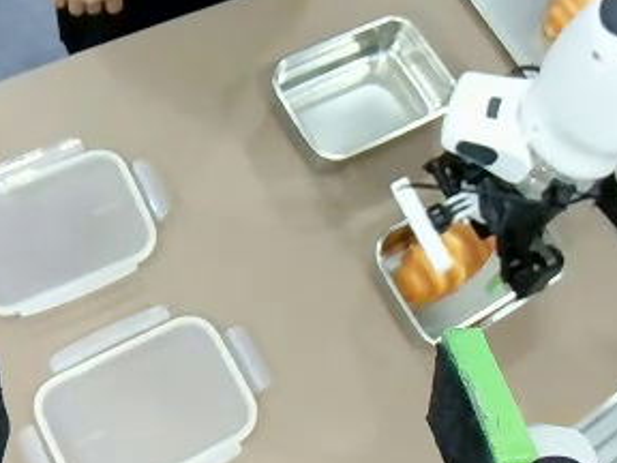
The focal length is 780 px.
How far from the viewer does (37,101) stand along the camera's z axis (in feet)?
2.561

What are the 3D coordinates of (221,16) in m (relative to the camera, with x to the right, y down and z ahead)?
(-0.097, -0.245, 0.860)

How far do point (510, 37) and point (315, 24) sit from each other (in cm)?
25.0

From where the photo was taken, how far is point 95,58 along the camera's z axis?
81.1cm

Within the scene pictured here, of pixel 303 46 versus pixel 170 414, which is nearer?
pixel 170 414

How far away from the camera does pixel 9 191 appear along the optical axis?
73.5 centimetres

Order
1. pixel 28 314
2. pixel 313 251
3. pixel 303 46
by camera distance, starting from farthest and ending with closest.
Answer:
1. pixel 303 46
2. pixel 313 251
3. pixel 28 314

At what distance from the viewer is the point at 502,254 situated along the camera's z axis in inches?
25.10

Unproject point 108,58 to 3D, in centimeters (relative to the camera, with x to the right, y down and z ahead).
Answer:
(-21.8, -18.7, 81.4)

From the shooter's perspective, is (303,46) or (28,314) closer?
(28,314)

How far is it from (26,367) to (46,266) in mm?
100

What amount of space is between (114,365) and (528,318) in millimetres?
423

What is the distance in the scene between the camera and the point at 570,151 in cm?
51.7

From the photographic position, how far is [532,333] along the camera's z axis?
79.7cm

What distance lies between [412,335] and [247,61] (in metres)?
0.347

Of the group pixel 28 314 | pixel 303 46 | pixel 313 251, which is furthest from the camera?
pixel 303 46

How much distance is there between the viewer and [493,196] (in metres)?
0.574

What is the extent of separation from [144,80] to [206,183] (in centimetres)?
13.7

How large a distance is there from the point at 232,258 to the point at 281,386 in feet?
0.444

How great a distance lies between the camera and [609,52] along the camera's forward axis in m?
0.447

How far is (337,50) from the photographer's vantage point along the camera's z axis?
82.4cm

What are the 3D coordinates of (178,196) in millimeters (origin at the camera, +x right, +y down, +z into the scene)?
(-130, -35, 775)
